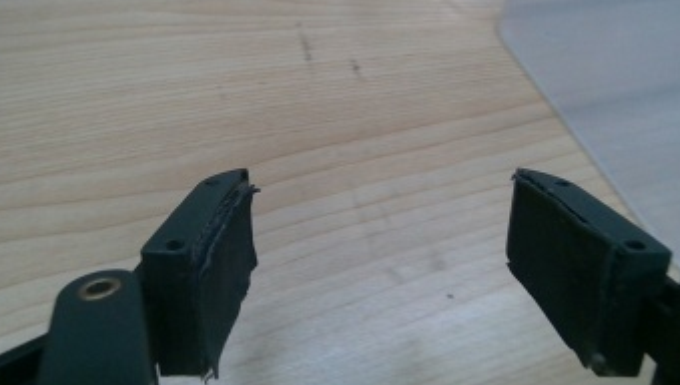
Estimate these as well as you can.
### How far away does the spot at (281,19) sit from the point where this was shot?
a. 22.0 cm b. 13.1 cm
a.

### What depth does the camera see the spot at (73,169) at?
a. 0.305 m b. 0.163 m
b.

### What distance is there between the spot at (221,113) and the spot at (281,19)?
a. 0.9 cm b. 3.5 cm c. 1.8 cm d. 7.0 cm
d.

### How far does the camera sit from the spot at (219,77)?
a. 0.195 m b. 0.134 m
a.

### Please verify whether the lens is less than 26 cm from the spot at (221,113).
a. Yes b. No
a.

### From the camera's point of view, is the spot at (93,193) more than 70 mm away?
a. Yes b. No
a.

